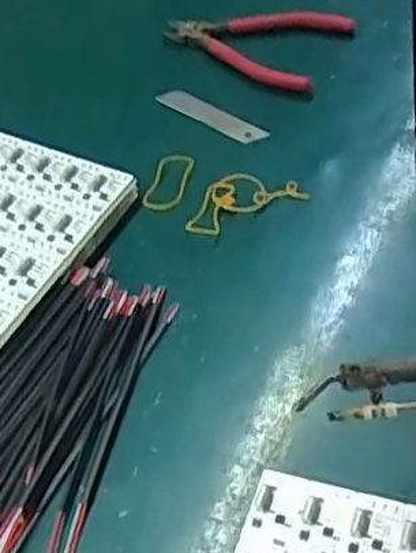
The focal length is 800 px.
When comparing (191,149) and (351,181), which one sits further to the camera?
(191,149)

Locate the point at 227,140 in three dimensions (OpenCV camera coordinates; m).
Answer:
(0.015, -0.099, 0.593)

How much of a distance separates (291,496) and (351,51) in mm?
360

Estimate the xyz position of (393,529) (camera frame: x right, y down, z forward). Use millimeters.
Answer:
(92, 125, 387)

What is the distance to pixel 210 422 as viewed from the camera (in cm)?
45.2

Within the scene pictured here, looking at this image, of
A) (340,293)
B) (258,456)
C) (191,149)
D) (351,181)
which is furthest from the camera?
(191,149)

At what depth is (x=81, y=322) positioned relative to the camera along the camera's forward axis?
50.6 cm

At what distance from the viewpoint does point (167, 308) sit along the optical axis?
504 mm

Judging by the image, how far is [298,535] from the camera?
1.304ft

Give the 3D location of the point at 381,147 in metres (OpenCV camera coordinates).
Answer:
(0.120, -0.090, 0.553)

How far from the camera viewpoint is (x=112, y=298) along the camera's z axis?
0.51 metres

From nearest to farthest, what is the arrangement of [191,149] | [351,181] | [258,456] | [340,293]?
1. [258,456]
2. [340,293]
3. [351,181]
4. [191,149]

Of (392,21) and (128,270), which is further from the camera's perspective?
(392,21)

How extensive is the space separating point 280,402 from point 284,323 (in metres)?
0.06

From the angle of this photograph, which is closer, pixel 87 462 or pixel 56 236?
pixel 87 462

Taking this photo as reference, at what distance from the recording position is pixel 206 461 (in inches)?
17.25

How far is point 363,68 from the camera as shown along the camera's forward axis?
0.61 metres

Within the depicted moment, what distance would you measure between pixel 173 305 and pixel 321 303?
92mm

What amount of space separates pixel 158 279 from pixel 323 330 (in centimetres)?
11.2

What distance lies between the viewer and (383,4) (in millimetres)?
643

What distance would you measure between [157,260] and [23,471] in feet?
0.52

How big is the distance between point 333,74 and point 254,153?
97 mm

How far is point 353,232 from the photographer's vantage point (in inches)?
20.17
